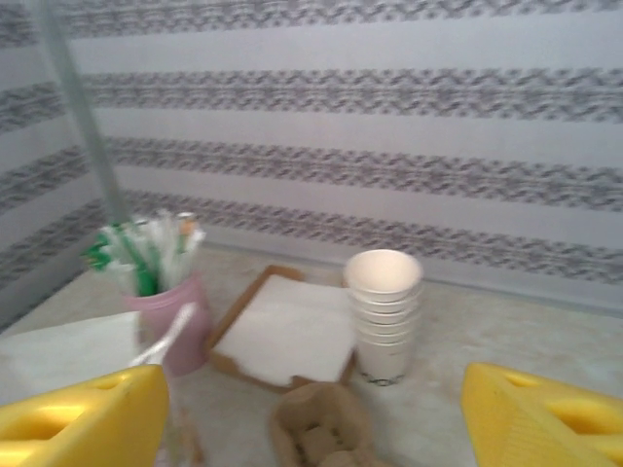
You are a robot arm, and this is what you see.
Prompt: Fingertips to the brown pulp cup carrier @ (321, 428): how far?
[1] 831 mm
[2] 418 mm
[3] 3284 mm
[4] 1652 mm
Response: 2

